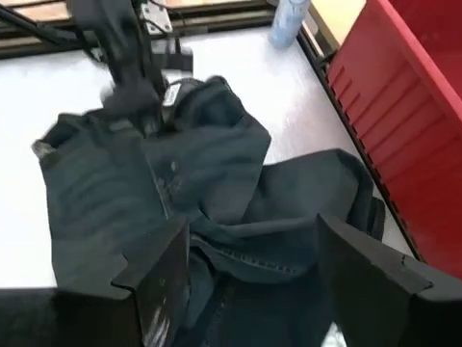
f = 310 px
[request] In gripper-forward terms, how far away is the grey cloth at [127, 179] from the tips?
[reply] 32.2 cm
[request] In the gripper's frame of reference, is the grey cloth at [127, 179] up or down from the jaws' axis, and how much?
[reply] Down by 10.9 cm
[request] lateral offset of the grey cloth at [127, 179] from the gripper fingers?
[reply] Left by 14.6 cm
